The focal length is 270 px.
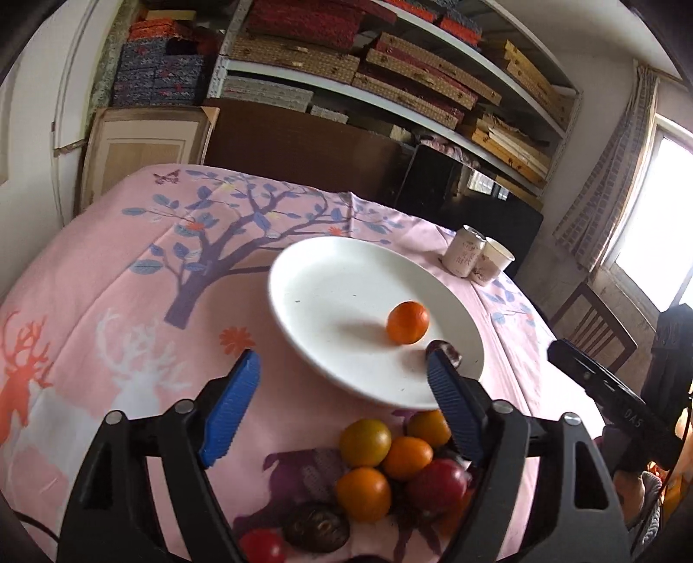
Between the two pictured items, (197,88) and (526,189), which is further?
(526,189)

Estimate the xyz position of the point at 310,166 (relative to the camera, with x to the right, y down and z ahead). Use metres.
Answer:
(-0.138, -0.507, 1.053)

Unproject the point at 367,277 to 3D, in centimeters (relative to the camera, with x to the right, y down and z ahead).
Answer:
(3.3, -1.0, 35.6)

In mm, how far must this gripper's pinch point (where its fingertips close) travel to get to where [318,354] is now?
100

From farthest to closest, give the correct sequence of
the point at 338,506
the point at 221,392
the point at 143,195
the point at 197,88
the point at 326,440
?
1. the point at 197,88
2. the point at 143,195
3. the point at 326,440
4. the point at 338,506
5. the point at 221,392

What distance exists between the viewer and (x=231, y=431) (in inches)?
2.76

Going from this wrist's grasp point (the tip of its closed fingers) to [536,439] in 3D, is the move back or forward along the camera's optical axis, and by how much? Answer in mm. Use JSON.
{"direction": "back", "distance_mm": 78}

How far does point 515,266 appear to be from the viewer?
1419 mm

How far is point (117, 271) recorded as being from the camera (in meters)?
0.21

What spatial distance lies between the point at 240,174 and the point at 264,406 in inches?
19.59

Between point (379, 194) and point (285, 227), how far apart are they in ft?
2.84

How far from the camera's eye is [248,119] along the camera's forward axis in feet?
2.93

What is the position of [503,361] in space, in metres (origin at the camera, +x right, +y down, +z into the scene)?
(0.231, 0.110, 0.323)

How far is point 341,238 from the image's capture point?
1.181 ft

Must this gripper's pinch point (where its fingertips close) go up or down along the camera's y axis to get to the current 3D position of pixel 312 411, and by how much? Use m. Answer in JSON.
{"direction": "down", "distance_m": 0.064}

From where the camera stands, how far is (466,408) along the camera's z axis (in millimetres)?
70

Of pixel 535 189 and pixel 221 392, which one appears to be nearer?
pixel 221 392

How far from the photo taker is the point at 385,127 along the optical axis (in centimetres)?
106.4

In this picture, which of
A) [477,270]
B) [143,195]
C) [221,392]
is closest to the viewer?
[221,392]

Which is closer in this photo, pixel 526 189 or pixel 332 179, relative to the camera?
pixel 332 179

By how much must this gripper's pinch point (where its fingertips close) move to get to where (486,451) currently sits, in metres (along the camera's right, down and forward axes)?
(0.039, 0.010, -0.076)

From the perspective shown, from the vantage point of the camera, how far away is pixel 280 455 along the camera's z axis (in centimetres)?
15.6

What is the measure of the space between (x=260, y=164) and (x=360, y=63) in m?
0.63

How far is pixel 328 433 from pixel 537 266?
1.70 metres

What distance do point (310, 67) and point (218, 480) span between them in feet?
3.96

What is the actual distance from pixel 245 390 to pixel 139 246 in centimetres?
27.8

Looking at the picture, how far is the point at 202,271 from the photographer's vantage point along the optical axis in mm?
265
